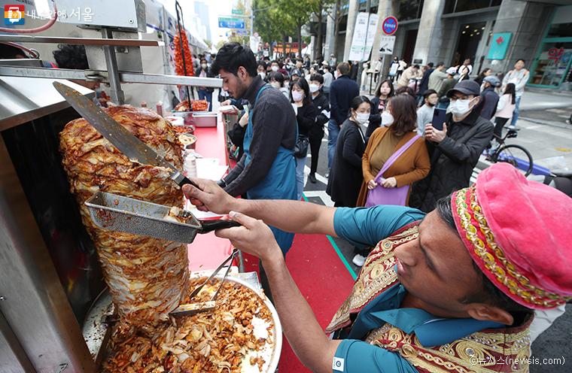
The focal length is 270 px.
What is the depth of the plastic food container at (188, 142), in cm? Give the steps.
Opposite edges: (179, 139), (196, 139)
True size ≈ 25.3 cm
Apparent size = 196 - 179 = 17 px
Distance from the camera = focal length × true size / apparent size = 270 × 25.3 / 17 = 401.8 cm
